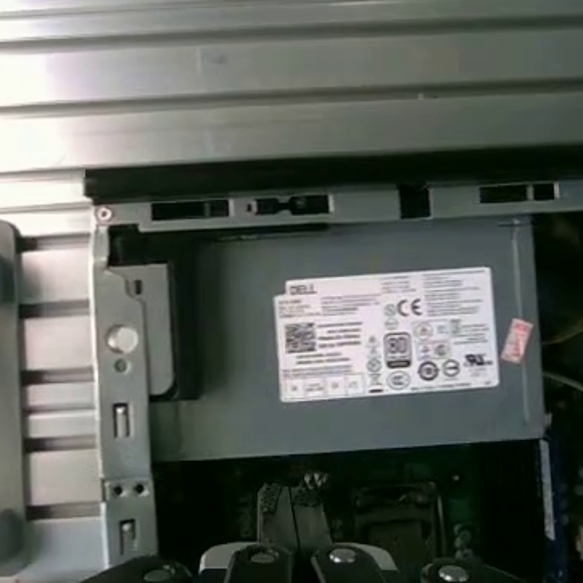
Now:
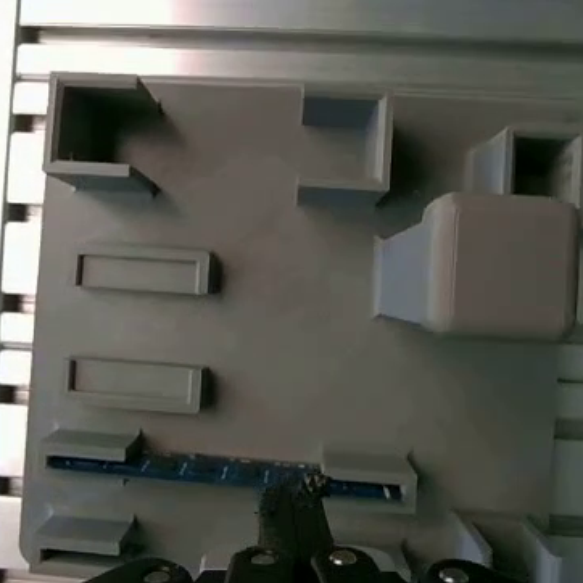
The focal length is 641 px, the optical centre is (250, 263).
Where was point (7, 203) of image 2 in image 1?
out of view
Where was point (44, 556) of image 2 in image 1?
out of view
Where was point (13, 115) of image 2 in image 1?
out of view
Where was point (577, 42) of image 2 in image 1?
[18, 171]
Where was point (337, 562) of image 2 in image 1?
on the gripper
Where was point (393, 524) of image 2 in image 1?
out of view
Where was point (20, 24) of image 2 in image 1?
out of view
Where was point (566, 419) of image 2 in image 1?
[35, 437]
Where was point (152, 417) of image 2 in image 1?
out of view
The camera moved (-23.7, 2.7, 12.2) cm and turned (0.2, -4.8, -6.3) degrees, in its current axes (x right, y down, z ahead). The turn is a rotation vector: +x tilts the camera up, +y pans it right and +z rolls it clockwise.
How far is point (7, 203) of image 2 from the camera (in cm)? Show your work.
Match in image 1: out of view, so can't triangulate
Depth ≈ 28.0 cm
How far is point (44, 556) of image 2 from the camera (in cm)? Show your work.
Match in image 1: out of view, so can't triangulate
Depth ≈ 24.3 cm
